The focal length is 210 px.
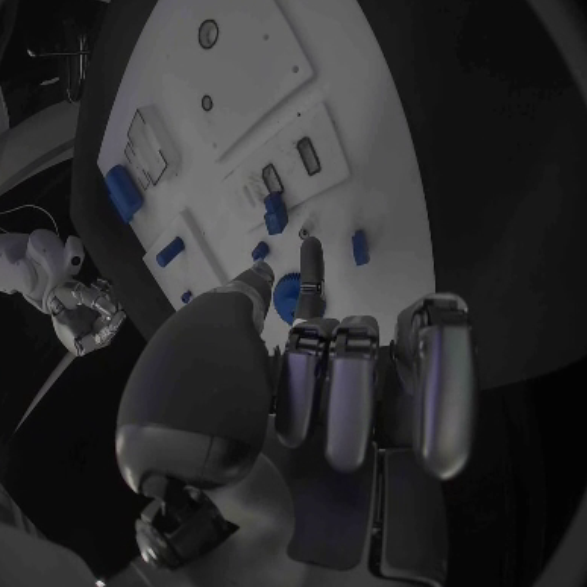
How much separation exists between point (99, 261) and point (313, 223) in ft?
1.91

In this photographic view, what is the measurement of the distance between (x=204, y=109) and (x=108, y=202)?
0.925 ft

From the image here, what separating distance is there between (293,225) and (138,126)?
0.626 ft

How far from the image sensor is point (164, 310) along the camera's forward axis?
0.37m

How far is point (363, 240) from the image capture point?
163 millimetres

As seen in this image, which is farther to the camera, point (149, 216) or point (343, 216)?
point (149, 216)

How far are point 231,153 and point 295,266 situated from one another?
0.11m

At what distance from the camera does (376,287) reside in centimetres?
19.6

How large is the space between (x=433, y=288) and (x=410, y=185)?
8.3 centimetres

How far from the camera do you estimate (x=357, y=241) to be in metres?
0.16

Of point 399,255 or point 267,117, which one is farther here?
point 399,255

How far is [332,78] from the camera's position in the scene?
117 millimetres

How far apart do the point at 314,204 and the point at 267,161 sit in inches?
1.95

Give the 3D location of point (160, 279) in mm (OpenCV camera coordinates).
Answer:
(-217, -19, 288)

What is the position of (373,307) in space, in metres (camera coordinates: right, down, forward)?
(0.085, 0.011, 0.208)

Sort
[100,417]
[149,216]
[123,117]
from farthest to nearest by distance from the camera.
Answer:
1. [100,417]
2. [149,216]
3. [123,117]

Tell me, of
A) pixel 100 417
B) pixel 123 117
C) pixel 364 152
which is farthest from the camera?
pixel 100 417

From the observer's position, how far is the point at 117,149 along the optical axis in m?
0.19

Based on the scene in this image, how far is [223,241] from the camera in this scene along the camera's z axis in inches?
8.85

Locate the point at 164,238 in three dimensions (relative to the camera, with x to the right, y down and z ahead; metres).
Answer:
(-0.172, -0.061, 0.237)

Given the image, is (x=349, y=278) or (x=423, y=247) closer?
(x=423, y=247)

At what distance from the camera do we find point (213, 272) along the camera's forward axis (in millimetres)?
239

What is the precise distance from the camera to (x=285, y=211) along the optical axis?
0.17 m
